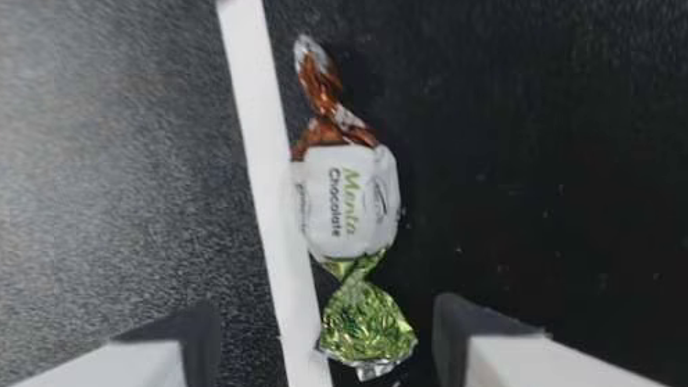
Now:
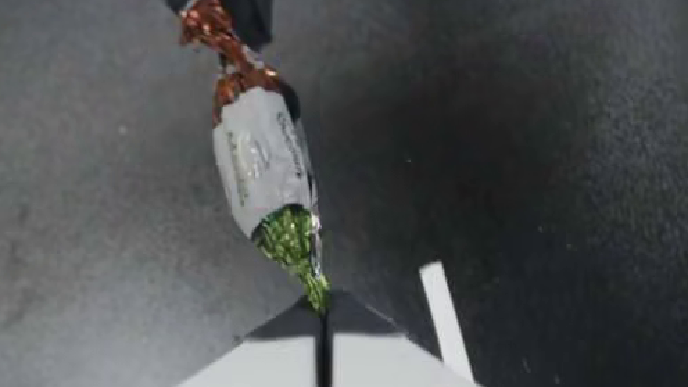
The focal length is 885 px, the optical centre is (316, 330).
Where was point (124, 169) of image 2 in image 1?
out of view
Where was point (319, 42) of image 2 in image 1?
out of view
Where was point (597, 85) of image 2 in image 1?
out of view
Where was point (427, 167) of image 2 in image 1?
out of view
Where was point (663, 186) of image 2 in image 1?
out of view
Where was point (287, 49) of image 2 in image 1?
out of view
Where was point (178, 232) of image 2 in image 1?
out of view
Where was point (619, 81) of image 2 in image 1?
out of view
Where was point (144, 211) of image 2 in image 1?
out of view
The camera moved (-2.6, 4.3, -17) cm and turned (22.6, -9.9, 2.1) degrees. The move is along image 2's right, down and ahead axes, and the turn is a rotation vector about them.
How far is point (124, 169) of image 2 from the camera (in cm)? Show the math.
In image 1: out of view, so can't triangulate
Depth ≈ 40.9 cm
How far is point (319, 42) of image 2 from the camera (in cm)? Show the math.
In image 1: out of view, so can't triangulate
Depth ≈ 39.3 cm
